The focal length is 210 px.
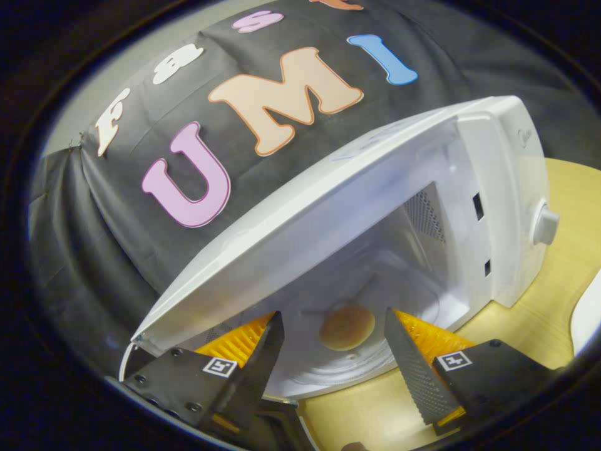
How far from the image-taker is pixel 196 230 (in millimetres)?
500

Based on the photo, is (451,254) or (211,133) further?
(211,133)

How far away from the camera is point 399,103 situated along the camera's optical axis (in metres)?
0.45

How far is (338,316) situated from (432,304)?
13.7 cm

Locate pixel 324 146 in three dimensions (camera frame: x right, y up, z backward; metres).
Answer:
(0.058, 0.237, -0.489)

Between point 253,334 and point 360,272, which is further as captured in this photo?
point 360,272

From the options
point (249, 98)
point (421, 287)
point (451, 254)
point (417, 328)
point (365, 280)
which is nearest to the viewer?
point (417, 328)

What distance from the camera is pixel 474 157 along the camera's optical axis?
8.6cm

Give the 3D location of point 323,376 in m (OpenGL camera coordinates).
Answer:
(0.020, -0.217, -0.184)

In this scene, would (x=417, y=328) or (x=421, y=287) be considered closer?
(x=417, y=328)

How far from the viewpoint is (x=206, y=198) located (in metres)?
0.49

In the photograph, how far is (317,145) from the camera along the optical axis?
19.13 inches

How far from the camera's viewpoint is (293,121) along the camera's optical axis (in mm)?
460

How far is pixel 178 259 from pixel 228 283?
51.6 cm

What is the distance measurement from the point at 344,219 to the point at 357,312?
217mm

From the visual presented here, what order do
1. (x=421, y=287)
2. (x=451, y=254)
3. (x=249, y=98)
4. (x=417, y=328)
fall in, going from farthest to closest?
(x=249, y=98), (x=421, y=287), (x=451, y=254), (x=417, y=328)

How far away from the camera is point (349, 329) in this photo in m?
0.23

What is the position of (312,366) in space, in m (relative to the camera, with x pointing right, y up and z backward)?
(0.008, -0.212, -0.204)

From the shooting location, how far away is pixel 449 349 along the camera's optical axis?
6.1cm

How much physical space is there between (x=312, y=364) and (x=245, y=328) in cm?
17.3

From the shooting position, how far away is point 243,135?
0.46 meters

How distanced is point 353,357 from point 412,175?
23.7cm

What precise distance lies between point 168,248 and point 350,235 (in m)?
0.58
